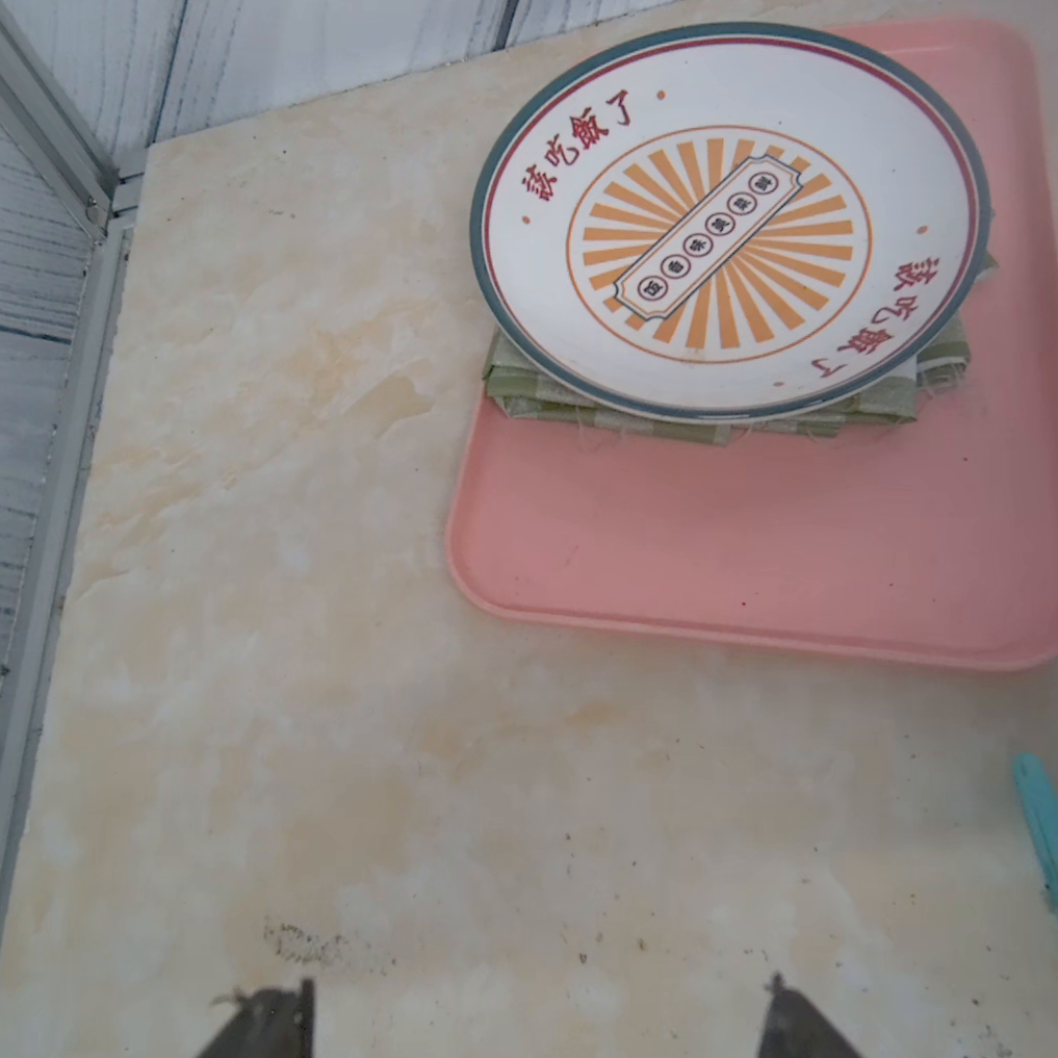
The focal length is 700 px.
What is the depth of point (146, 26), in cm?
41.0
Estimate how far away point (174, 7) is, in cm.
40.2
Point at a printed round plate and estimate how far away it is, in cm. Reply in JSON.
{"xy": [732, 214], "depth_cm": 29.3}
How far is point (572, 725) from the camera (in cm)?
24.2
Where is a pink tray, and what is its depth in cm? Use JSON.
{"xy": [906, 543], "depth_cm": 24.4}
